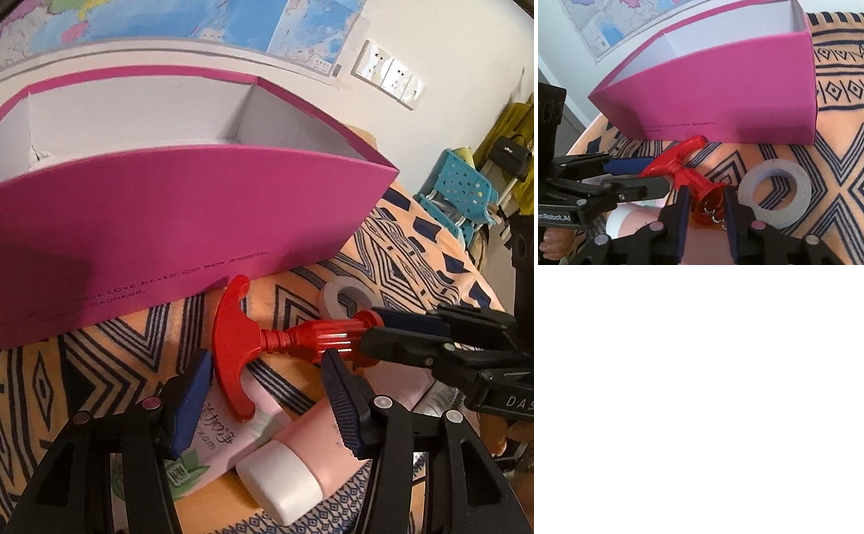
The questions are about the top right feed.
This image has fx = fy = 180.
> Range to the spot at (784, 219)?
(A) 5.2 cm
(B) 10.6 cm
(B) 10.6 cm
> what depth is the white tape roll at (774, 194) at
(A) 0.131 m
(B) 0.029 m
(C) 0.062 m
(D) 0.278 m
(A) 0.131 m
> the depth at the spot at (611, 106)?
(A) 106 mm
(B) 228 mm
(B) 228 mm
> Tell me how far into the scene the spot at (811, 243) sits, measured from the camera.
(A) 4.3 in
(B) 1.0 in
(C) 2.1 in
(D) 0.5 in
(C) 2.1 in
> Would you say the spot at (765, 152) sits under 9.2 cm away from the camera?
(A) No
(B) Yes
(A) No
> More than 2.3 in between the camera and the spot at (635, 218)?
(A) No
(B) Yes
(B) Yes
